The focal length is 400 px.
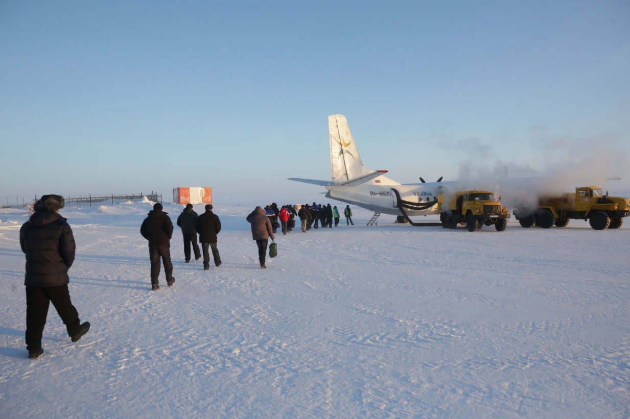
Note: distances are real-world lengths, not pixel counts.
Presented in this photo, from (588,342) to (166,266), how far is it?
275 inches

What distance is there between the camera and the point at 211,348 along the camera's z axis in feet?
15.3

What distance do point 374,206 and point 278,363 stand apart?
20.9 m

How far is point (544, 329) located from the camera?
5102mm

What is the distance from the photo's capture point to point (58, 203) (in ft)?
15.5

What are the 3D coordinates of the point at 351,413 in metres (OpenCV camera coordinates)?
(0.29, 1.63, 3.21)

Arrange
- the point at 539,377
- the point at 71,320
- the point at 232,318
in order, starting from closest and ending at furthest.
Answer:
the point at 539,377
the point at 71,320
the point at 232,318

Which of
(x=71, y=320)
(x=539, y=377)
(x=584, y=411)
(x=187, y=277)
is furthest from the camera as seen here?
(x=187, y=277)

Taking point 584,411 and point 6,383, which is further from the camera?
point 6,383

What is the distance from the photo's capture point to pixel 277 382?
12.4 ft

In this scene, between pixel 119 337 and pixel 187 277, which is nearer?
pixel 119 337

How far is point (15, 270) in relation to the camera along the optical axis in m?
10.4

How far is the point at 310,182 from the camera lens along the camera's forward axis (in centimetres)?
2325

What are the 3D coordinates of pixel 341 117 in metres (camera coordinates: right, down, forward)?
(1.54, -5.45, 23.40)

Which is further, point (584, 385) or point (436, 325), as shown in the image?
point (436, 325)

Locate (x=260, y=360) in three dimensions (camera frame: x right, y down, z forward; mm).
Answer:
(-584, 1616, 4292)

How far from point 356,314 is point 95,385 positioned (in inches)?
137

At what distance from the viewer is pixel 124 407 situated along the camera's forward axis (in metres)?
3.39

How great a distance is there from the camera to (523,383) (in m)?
3.63

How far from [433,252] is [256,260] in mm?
5601

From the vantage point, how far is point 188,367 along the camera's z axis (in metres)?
4.15

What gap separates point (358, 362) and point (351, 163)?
1999 centimetres

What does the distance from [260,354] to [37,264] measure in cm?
268
